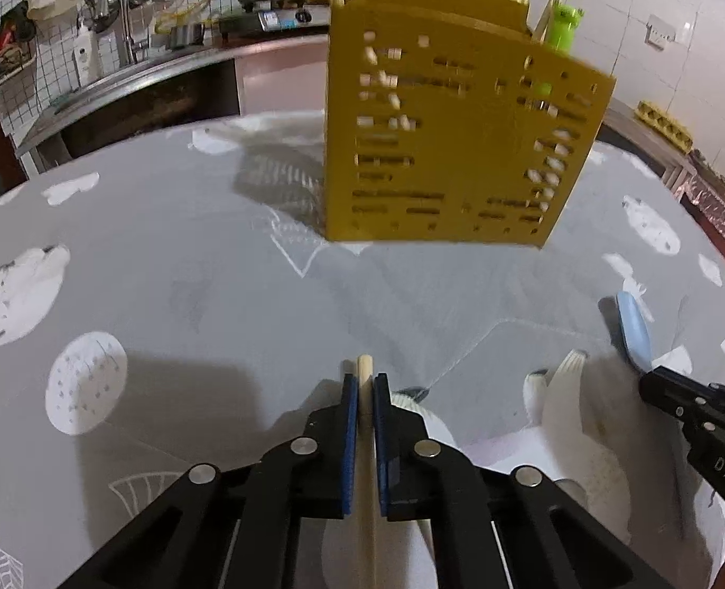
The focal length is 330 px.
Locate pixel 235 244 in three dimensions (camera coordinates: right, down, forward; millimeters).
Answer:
(-73, -29, 177)

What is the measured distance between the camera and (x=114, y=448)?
10.1cm

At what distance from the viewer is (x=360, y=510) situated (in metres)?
0.099

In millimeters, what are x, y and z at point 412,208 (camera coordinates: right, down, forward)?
(27, -48, 175)

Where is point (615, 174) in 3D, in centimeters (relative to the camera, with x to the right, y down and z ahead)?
(33.2, -16.1, 31.2)

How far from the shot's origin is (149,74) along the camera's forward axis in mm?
516

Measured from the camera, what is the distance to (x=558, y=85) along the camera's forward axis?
0.378 feet

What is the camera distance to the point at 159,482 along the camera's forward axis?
0.098m

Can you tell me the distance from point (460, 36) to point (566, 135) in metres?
0.083

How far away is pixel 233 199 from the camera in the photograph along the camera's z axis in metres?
0.201

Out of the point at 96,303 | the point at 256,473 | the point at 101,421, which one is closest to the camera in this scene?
the point at 256,473

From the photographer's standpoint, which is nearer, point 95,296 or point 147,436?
point 147,436

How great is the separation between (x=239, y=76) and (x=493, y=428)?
37.90 inches

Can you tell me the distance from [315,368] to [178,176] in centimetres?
19.2

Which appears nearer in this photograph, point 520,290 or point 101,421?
point 101,421

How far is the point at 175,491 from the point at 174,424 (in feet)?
0.246

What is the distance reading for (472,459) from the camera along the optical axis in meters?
0.117

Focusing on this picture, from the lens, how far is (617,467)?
0.110 meters

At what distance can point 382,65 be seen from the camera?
0.112 metres

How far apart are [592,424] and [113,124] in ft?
3.393

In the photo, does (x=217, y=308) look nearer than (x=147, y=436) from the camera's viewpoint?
No

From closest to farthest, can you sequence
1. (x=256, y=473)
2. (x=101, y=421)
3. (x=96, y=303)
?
(x=256, y=473)
(x=101, y=421)
(x=96, y=303)

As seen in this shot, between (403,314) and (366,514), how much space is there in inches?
3.69
